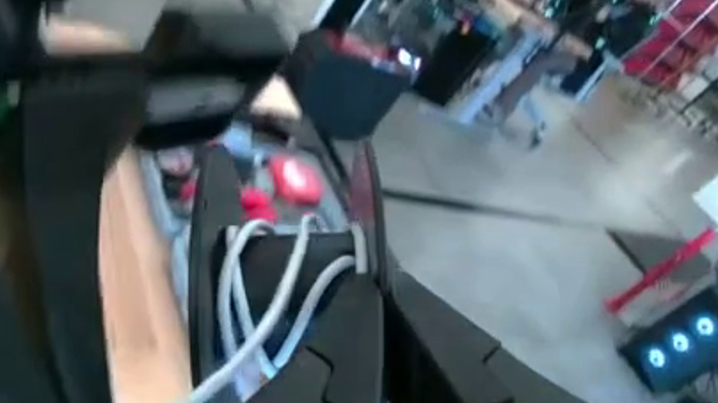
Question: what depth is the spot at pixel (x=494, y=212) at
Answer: 3.01 m

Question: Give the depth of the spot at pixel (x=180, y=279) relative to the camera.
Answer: 0.44 m

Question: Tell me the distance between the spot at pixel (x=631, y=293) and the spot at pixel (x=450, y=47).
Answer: 1.70 m

